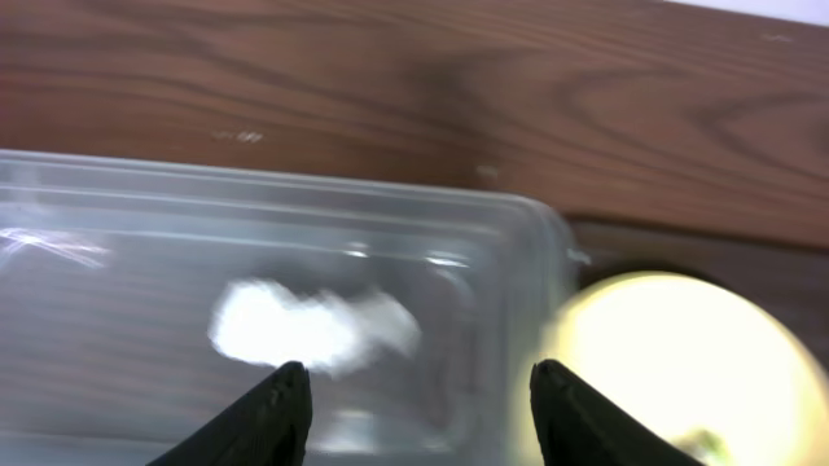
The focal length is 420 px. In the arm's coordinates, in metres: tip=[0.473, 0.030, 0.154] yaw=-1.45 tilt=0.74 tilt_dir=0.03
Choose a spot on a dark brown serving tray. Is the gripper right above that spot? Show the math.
Dark brown serving tray: at (775, 273)
Spot straight below the gripper: (393, 366)
Offset right in the image ≈ 0.249 m
Offset up in the image ≈ 0.058 m
Image right, in the arm's axes = (cos(yaw), sin(yaw)) = (cos(-1.45), sin(-1.45)) = (0.121, -0.993)
Image up, in the arm's axes = (-sin(yaw), cos(yaw)) = (0.993, 0.121)
Move = offset right × image right + offset up × image up = 0.249 × (0.121, -0.993) + 0.058 × (0.993, 0.121) = (0.088, -0.240) m
Target = tip + move = (0.473, 0.030) + (0.088, -0.240) = (0.561, -0.210) m
Distance to move = √(0.088² + (-0.240)²) = 0.256 m
Lined up (within 0.02 m)? 0.256 ≥ 0.02, so no
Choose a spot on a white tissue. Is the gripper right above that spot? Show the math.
White tissue: at (324, 330)
Spot straight below the gripper: (393, 366)
Offset right in the image ≈ -0.040 m
Offset up in the image ≈ 0.020 m
Image right, in the arm's axes = (cos(yaw), sin(yaw)) = (cos(-1.45), sin(-1.45)) = (0.121, -0.993)
Image up, in the arm's axes = (-sin(yaw), cos(yaw)) = (0.993, 0.121)
Move = offset right × image right + offset up × image up = -0.040 × (0.121, -0.993) + 0.020 × (0.993, 0.121) = (0.015, 0.042) m
Target = tip + move = (0.473, 0.030) + (0.015, 0.042) = (0.488, 0.072) m
Distance to move = √(0.015² + 0.042²) = 0.045 m
Lined up (within 0.02 m)? 0.045 ≥ 0.02, so no
